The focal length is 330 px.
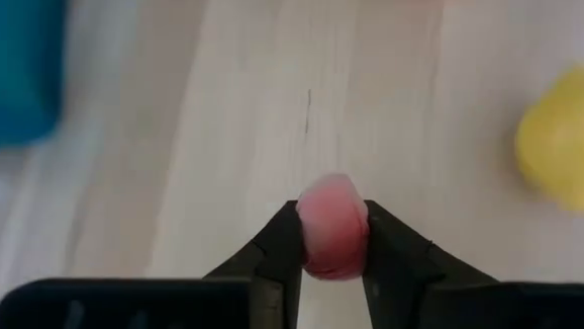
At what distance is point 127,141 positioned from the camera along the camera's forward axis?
0.194 m

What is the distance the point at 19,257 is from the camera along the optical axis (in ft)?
0.631

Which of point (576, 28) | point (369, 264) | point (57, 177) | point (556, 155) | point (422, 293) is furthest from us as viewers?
point (57, 177)

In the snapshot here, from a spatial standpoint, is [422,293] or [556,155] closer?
[422,293]

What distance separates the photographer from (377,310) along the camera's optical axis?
0.275ft

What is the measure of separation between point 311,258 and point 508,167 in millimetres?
122

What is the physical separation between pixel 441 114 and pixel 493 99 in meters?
0.027

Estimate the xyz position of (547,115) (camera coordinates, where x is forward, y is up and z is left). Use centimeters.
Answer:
(13.2, 2.0, -10.7)

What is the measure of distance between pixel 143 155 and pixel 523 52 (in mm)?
215

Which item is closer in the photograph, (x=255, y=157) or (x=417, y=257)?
(x=417, y=257)

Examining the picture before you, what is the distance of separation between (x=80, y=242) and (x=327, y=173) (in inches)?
5.72

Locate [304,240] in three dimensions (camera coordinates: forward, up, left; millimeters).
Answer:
(91, -21, -4)

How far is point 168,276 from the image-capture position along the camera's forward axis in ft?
0.575

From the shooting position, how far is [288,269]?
7.1 cm

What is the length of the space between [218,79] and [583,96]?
0.573 ft

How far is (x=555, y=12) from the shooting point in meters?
0.165

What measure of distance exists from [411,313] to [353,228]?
1.22 inches

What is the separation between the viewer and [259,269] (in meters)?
0.064

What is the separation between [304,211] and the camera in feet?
0.311

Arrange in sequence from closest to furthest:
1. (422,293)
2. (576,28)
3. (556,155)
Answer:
1. (422,293)
2. (556,155)
3. (576,28)

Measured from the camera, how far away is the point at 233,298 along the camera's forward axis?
37 millimetres

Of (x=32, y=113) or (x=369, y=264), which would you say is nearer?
(x=369, y=264)

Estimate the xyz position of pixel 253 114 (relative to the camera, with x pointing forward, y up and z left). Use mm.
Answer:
(184, 28, 22)
